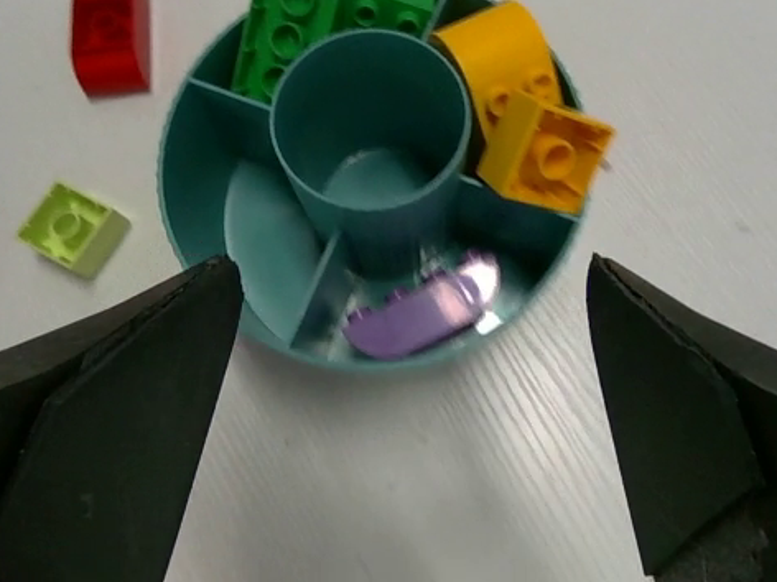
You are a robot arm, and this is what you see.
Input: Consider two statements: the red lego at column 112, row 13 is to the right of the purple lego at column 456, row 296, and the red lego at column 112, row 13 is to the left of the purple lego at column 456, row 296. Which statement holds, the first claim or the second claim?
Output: The second claim.
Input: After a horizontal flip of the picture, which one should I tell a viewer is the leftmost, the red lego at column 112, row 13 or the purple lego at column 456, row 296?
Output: The purple lego.
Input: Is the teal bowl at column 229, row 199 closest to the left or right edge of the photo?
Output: Left.
